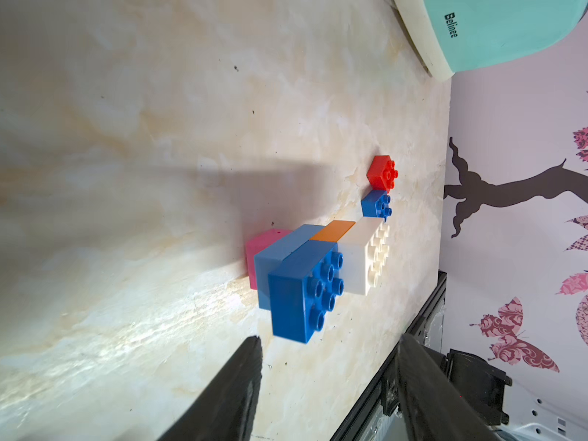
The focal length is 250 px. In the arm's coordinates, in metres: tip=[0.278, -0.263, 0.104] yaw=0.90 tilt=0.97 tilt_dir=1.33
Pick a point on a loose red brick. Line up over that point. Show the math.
Loose red brick: at (382, 174)
Spot straight below the gripper: (279, 327)
Gap right in the image ~ 0.197 m
Gap up in the image ~ 0.068 m
Image right, in the arm's axes = (cos(yaw), sin(yaw)) = (cos(0.90), sin(0.90)) = (0.622, 0.783)
Image up, in the arm's axes = (-sin(yaw), cos(yaw)) = (-0.783, 0.622)
Move = gap right * image right + gap up * image up = 0.197 * (0.622, 0.783) + 0.068 * (-0.783, 0.622) = (0.069, 0.197) m
New position = tip + move = (0.278, -0.263) + (0.069, 0.197) = (0.347, -0.066) m
Length of the move = sqrt(0.069**2 + 0.197**2) = 0.209 m
Already lined up (within 0.02 m)? 0.209 >= 0.02, so no
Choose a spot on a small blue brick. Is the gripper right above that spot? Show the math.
Small blue brick: at (375, 204)
Spot straight below the gripper: (279, 327)
Gap right in the image ~ 0.187 m
Gap up in the image ~ 0.036 m
Image right, in the arm's axes = (cos(yaw), sin(yaw)) = (cos(0.90), sin(0.90)) = (0.622, 0.783)
Image up, in the arm's axes = (-sin(yaw), cos(yaw)) = (-0.783, 0.622)
Move = gap right * image right + gap up * image up = 0.187 * (0.622, 0.783) + 0.036 * (-0.783, 0.622) = (0.088, 0.169) m
New position = tip + move = (0.278, -0.263) + (0.088, 0.169) = (0.366, -0.094) m
Length of the move = sqrt(0.088**2 + 0.169**2) = 0.191 m
Lined up (within 0.02 m)? 0.191 >= 0.02, so no
